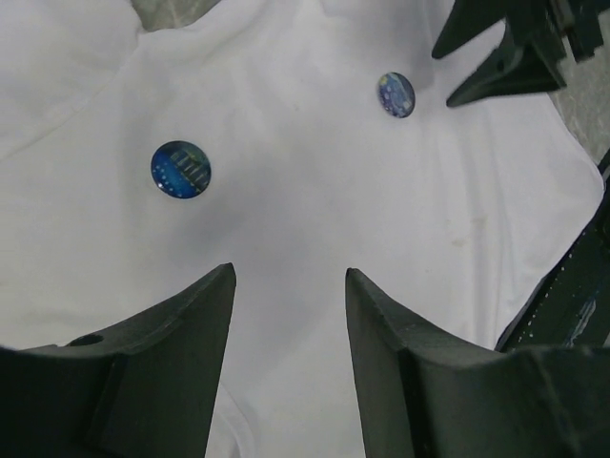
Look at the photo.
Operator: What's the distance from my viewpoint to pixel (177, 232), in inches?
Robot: 11.0 inches.
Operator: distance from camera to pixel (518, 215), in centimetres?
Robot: 40.8 centimetres.
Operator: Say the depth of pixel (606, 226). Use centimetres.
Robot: 45.5 centimetres.
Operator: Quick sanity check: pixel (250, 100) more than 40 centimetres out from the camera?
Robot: No.
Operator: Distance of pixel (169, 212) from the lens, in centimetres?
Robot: 27.7 centimetres.
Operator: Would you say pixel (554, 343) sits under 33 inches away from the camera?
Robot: Yes.
